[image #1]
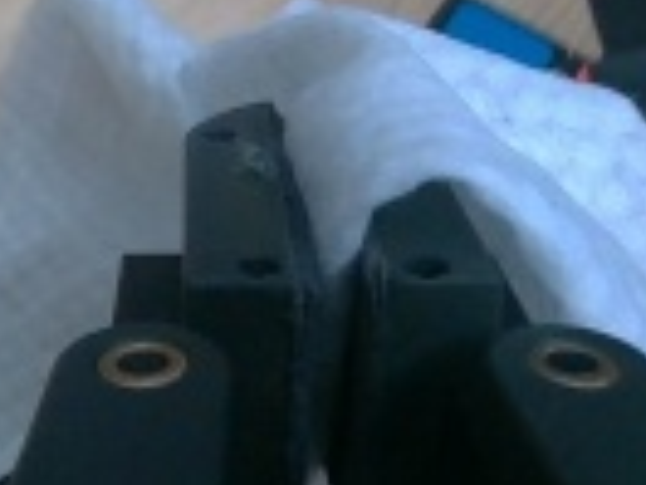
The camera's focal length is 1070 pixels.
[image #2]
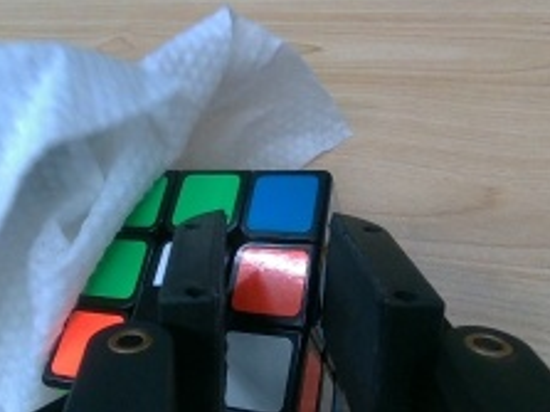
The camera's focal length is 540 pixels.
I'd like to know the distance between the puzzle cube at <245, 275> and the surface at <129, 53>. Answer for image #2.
About 7.5 inches
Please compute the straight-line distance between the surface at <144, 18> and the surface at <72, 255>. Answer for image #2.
About 7.8 inches
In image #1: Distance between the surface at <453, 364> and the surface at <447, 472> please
About 0.3 inches
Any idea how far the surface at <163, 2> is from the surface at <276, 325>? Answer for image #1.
About 6.1 inches
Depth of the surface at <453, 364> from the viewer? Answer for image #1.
About 2.7 inches
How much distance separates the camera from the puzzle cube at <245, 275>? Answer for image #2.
About 3.7 inches
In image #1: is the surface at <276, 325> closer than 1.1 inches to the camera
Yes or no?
No
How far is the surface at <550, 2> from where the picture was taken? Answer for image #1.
About 9.2 inches
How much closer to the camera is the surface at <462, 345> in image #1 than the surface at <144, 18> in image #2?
7.8 inches
